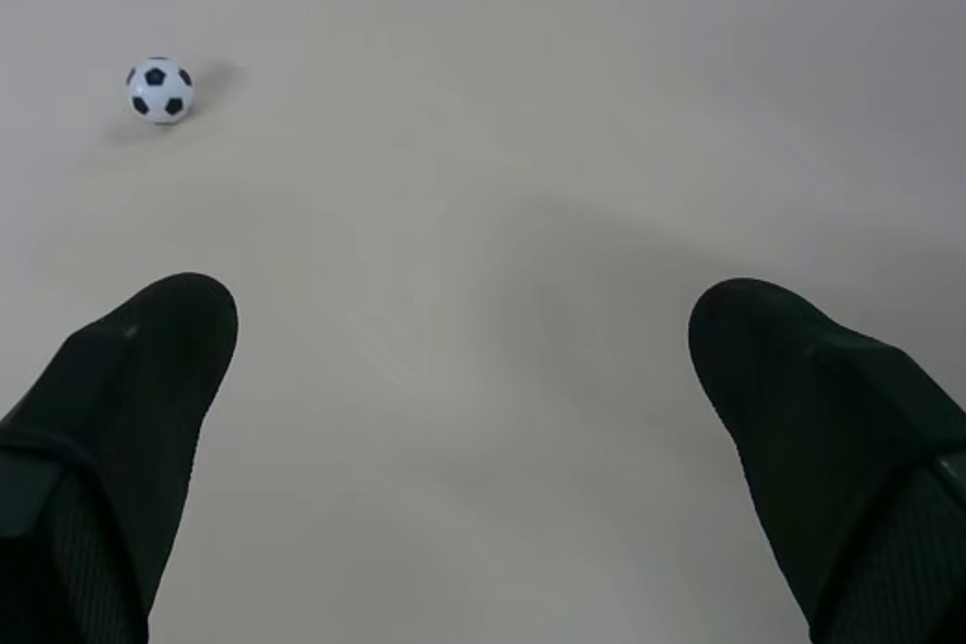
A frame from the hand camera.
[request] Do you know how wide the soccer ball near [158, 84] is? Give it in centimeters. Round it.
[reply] 2 centimeters
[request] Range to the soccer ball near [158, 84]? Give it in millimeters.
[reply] 267 millimeters or so.
